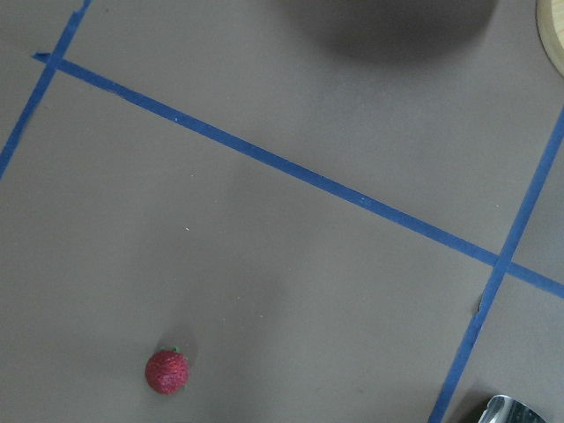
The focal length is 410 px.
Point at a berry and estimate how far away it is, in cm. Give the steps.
Pixel: (166, 371)
Edges: (151, 357), (184, 384)
Span in the image = sqrt((184 - 151)^2 + (384 - 357)^2) = 43 px
Real span: about 3.2 cm
Depth = focal length * real span / span in the image = 410 * 3.2 / 43 = 30.5 cm
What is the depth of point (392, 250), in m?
0.324
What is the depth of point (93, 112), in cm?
32.9
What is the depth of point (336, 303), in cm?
32.2
